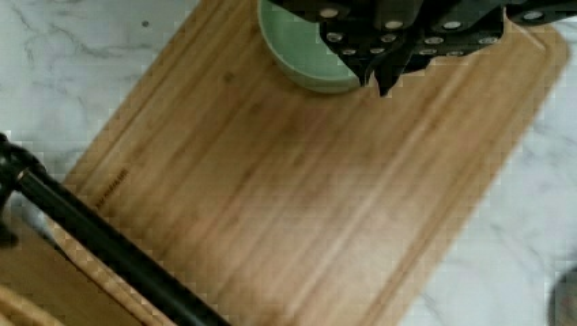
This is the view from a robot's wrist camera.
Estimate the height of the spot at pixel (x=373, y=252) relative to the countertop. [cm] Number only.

1.8

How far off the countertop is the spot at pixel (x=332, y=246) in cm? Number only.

1.8

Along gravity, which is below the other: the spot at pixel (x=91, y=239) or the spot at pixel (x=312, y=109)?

spot at pixel (x=312, y=109)

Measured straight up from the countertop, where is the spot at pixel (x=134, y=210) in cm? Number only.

1.8

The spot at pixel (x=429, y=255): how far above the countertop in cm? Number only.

1.7

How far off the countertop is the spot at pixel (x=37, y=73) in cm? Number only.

0.0

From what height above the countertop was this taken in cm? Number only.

37.3

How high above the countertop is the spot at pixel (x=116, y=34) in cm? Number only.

0.0

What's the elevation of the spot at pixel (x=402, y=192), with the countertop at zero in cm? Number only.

1.7

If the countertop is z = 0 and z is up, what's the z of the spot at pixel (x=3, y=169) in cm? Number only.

9.3

